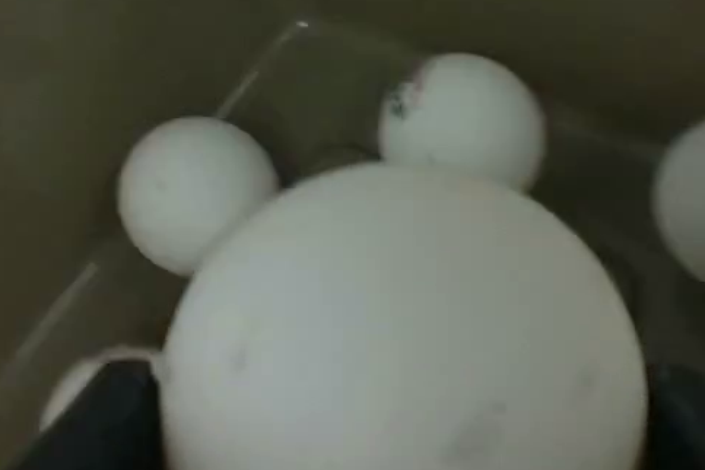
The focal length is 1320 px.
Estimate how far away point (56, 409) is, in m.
0.294
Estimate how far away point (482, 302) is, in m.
0.105
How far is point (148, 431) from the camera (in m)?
0.105
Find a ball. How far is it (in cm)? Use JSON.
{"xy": [402, 400], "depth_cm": 9.8}
